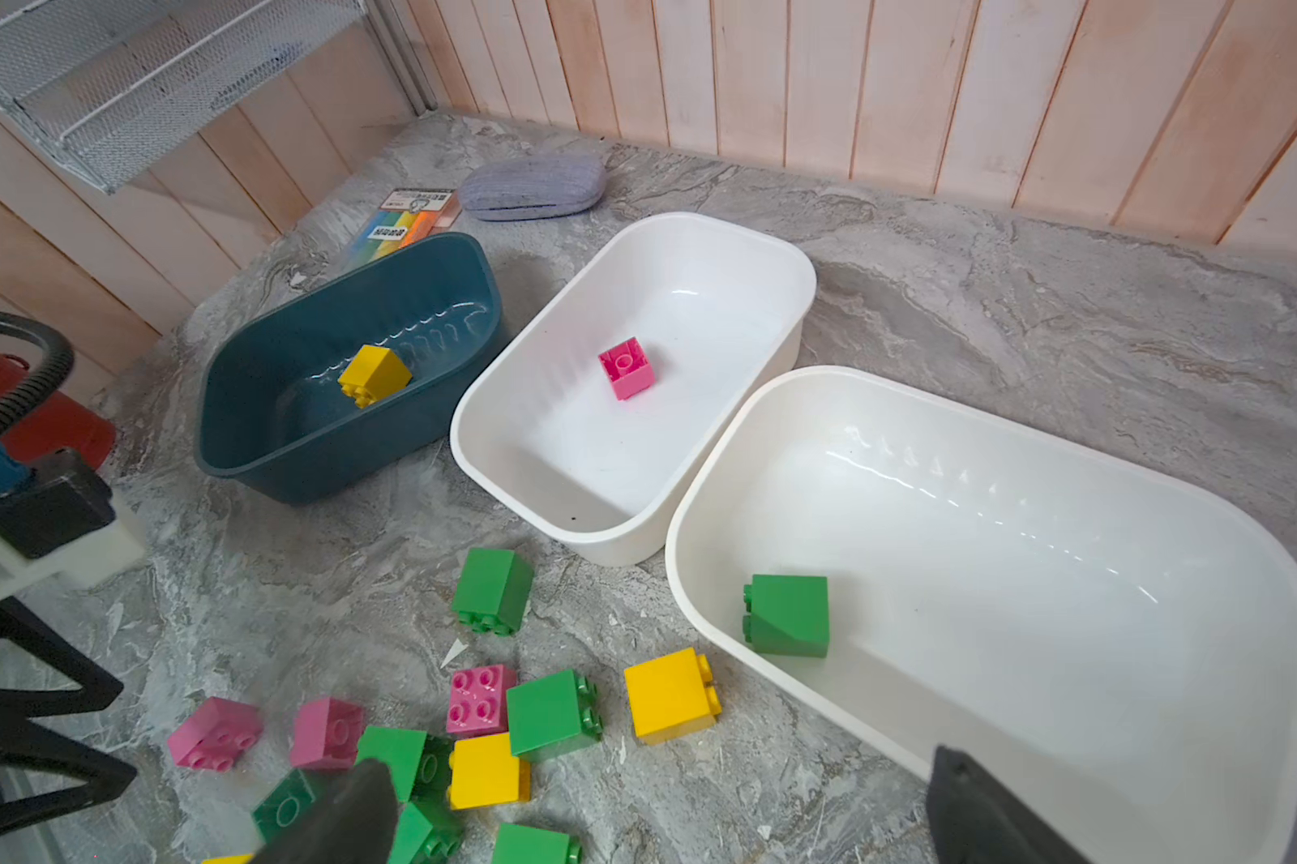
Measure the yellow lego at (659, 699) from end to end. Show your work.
True size ≈ 4.2 cm
Endpoints: (631, 709), (710, 684)
Size in the image = √((710 − 631)² + (709 − 684)²) = 83 px
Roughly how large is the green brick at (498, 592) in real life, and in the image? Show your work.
True size ≈ 4.1 cm
Endpoints: (458, 582), (526, 599)
Size in the image = √((526 − 458)² + (599 − 582)²) = 70 px
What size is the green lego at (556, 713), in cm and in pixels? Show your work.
True size ≈ 4.4 cm
Endpoints: (509, 728), (592, 703)
Size in the image = √((592 − 509)² + (728 − 703)²) = 87 px
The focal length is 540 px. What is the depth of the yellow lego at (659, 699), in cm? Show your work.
Depth = focal length × true size ÷ size in the image = 540 × 4.2 ÷ 83 = 27.3 cm
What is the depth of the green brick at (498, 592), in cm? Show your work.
Depth = focal length × true size ÷ size in the image = 540 × 4.1 ÷ 70 = 31.6 cm
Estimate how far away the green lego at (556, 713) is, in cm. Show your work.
Depth = focal length × true size ÷ size in the image = 540 × 4.4 ÷ 87 = 27.3 cm
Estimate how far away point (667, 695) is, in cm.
27.4
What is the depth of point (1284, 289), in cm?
34.6
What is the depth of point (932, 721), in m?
0.268
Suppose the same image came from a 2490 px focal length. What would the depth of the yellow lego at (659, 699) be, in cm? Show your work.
Depth = focal length × true size ÷ size in the image = 2490 × 4.2 ÷ 83 = 126.0 cm
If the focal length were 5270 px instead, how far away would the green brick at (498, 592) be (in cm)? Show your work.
Depth = focal length × true size ÷ size in the image = 5270 × 4.1 ÷ 70 = 308.7 cm
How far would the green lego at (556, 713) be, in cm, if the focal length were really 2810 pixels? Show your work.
Depth = focal length × true size ÷ size in the image = 2810 × 4.4 ÷ 87 = 142.1 cm
